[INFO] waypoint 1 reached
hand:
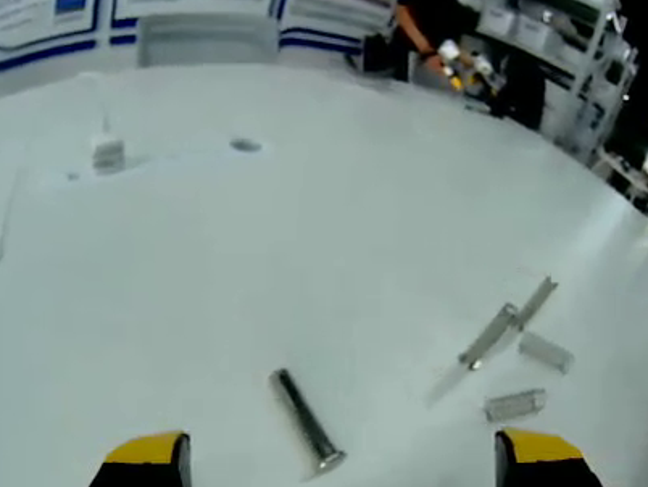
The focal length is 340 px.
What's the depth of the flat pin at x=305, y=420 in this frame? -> 15.4 cm
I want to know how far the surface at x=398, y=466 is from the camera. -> 15.0 cm
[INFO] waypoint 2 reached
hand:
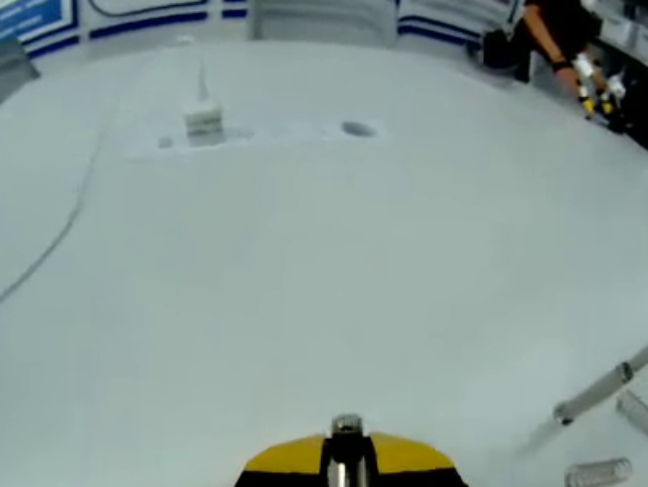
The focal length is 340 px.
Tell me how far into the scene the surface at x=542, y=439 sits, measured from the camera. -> 14.1 cm
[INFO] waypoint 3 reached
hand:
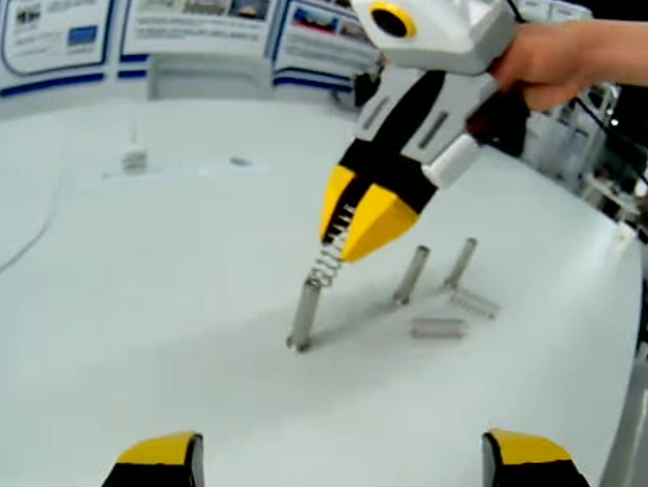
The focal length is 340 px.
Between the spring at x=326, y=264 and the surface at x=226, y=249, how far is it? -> 14.5 cm
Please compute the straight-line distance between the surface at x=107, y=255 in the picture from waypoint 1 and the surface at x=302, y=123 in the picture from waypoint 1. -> 37.8 cm
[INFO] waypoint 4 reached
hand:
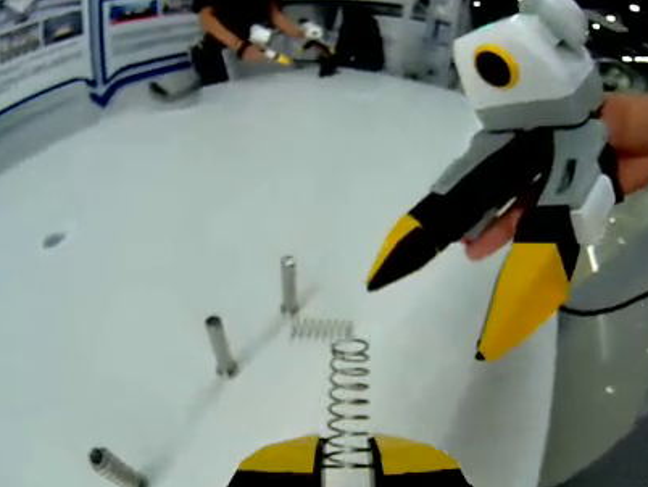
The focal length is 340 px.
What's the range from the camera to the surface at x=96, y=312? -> 27.6 cm
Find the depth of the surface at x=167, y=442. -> 18.9 cm
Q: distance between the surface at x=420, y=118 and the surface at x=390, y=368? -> 78.7 cm
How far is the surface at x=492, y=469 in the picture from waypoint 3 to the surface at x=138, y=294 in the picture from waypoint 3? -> 25.6 cm
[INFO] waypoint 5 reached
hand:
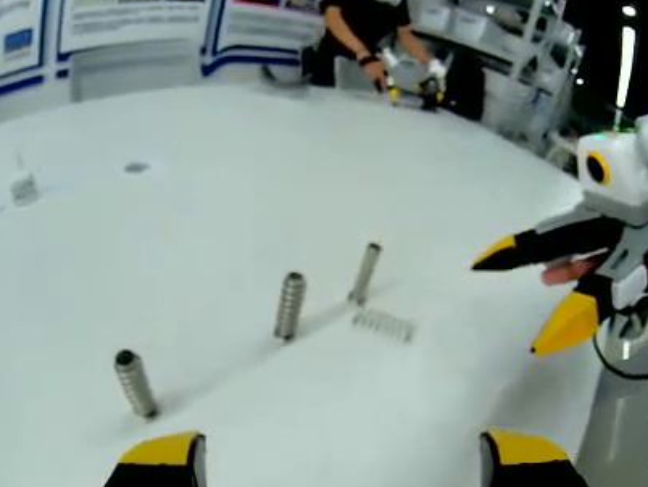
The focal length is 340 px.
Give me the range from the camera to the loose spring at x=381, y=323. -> 27.5 cm
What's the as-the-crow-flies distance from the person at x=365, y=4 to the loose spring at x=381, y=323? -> 138.2 cm
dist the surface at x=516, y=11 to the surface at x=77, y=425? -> 435.0 cm
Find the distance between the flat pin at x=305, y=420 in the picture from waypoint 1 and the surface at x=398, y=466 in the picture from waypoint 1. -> 5.7 cm
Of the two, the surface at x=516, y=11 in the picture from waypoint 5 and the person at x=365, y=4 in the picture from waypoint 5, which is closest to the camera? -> the person at x=365, y=4 in the picture from waypoint 5
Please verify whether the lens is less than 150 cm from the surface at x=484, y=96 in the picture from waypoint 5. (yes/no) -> no
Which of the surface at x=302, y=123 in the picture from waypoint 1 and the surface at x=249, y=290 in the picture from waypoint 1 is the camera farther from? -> the surface at x=302, y=123 in the picture from waypoint 1
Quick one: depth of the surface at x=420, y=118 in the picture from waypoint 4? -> 86.9 cm
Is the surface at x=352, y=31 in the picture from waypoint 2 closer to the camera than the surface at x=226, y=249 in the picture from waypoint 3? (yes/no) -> no
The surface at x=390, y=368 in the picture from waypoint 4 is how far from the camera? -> 25.2 cm
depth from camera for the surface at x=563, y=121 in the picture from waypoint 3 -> 224.5 cm
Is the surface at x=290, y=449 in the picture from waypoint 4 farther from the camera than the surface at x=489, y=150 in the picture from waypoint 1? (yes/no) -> no
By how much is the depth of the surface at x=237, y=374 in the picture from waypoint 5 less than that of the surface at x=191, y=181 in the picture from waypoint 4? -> 28.3 cm
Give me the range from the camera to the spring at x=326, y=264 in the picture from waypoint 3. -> 20.4 cm
